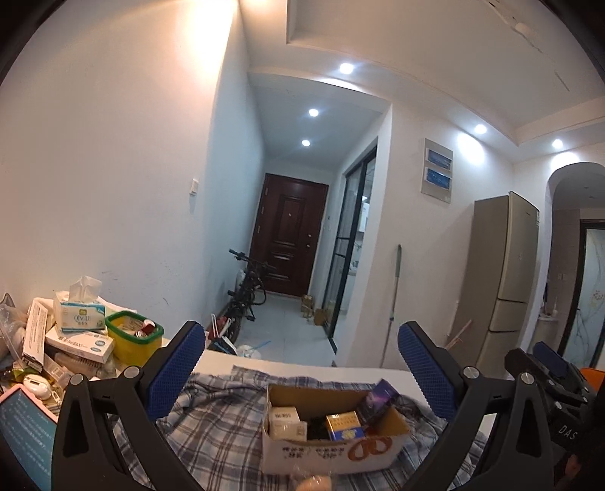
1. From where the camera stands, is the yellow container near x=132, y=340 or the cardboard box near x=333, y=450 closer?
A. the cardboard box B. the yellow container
A
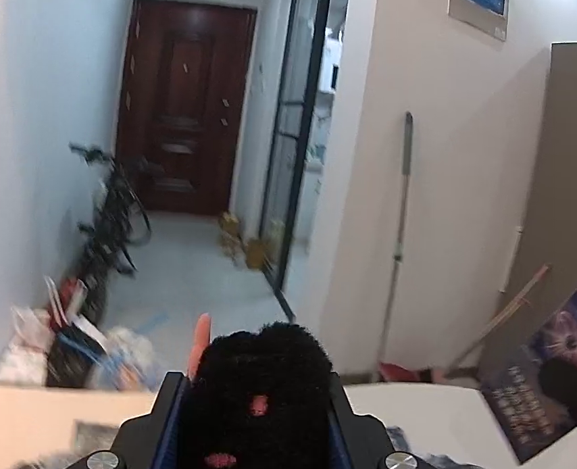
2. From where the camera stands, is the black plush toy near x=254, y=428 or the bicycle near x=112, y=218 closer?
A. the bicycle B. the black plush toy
B
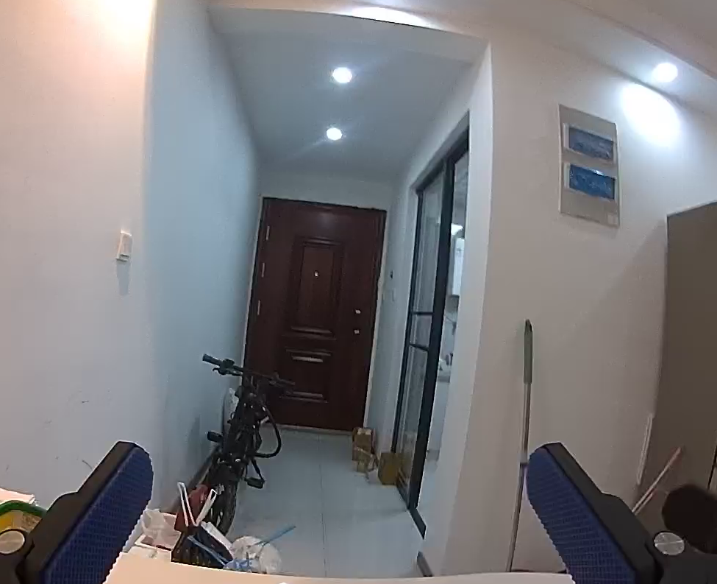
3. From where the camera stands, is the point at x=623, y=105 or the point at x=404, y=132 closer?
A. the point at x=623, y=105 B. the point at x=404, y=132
A
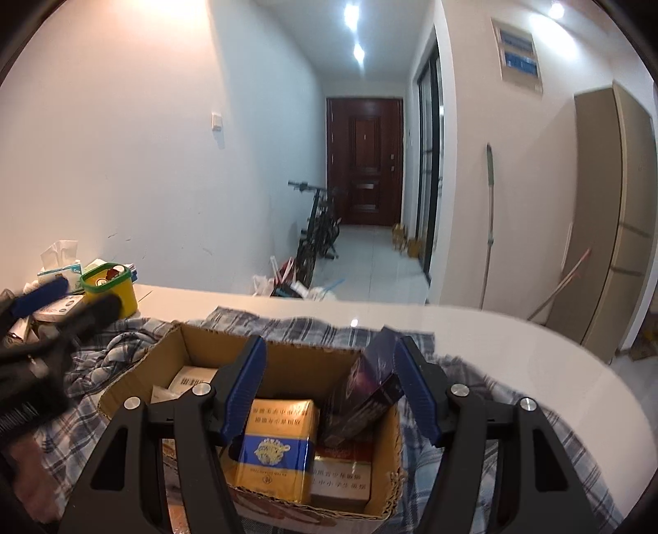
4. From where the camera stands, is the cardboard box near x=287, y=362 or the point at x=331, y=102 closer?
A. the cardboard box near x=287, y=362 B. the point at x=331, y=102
A
